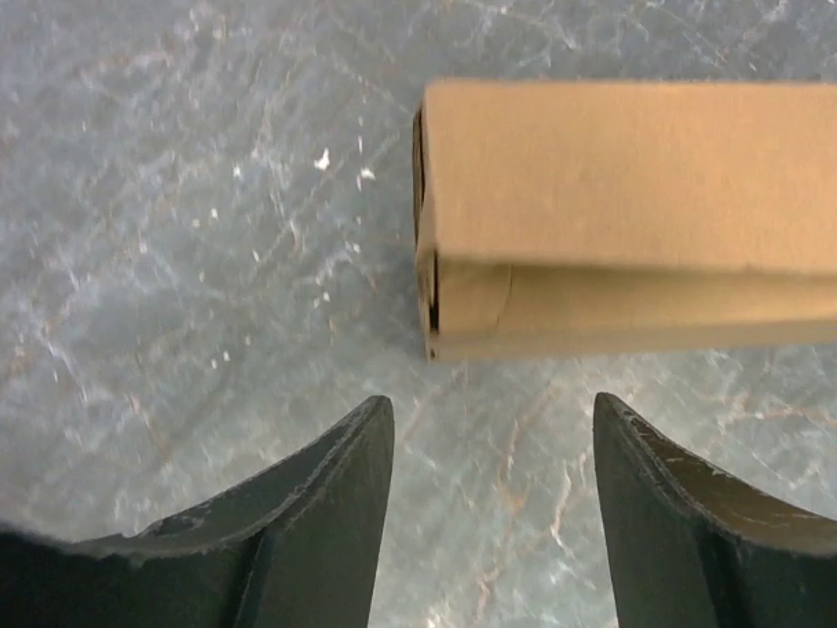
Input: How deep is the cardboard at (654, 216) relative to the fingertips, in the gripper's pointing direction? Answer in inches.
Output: 1 inch.
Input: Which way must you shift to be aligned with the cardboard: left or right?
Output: Right.
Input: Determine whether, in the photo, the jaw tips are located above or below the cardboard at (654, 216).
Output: In the photo, the jaw tips are below the cardboard at (654, 216).
